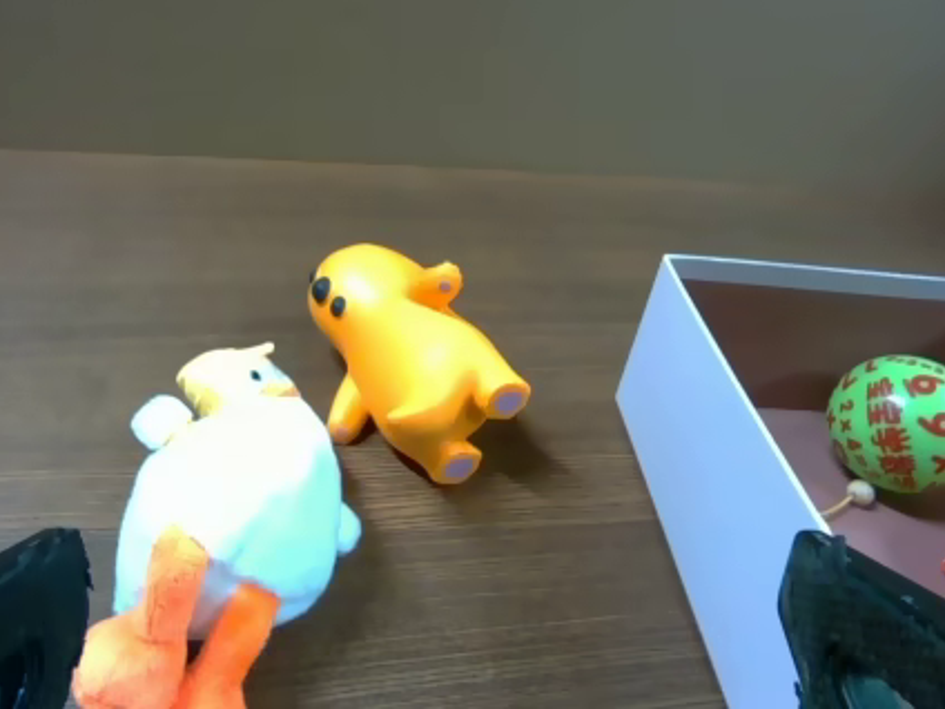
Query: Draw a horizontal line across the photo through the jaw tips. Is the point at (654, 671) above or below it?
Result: The point at (654, 671) appears below the jaw tips in the photo.
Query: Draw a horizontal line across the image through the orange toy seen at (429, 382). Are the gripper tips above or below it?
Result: The gripper tips appear below the orange toy seen at (429, 382) in the image.
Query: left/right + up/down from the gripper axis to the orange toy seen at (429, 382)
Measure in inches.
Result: Go 0.1 inches to the left and 3.5 inches down.
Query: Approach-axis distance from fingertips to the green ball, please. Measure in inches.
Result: Looks like 7.9 inches.
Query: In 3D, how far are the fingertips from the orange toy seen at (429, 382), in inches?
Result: That's about 8.3 inches.
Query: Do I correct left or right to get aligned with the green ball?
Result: That's right.
